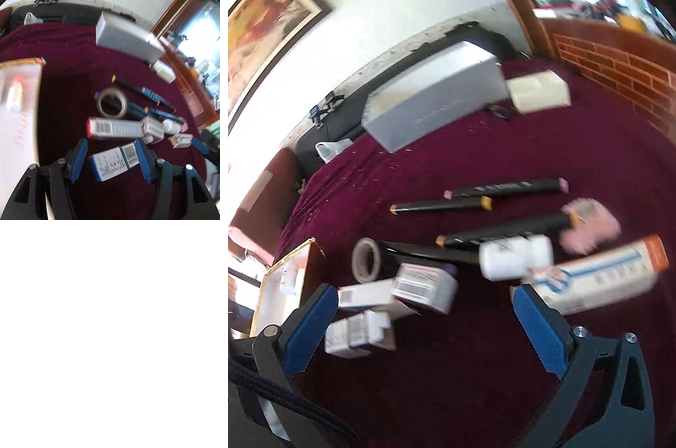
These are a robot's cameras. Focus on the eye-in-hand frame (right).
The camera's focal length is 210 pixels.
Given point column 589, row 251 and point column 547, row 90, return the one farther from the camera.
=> Point column 547, row 90 lies farther out.
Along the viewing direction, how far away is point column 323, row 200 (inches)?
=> Point column 323, row 200 sits about 19.1 inches away.
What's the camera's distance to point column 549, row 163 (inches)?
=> I'd estimate 9.5 inches.
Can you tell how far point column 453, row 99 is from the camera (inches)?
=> 13.9 inches from the camera.
